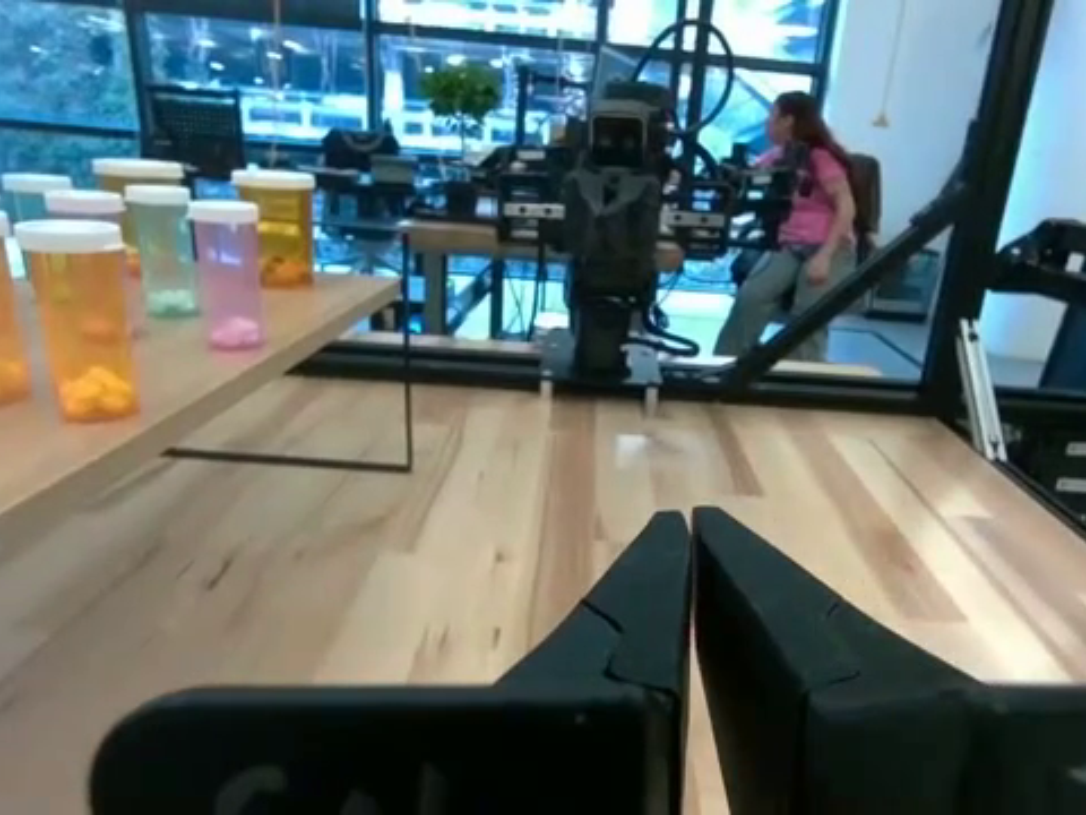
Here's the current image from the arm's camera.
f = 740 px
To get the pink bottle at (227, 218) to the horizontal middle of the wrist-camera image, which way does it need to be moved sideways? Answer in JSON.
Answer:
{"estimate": "right"}
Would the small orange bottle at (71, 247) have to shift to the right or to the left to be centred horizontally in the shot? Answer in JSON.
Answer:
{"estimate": "right"}
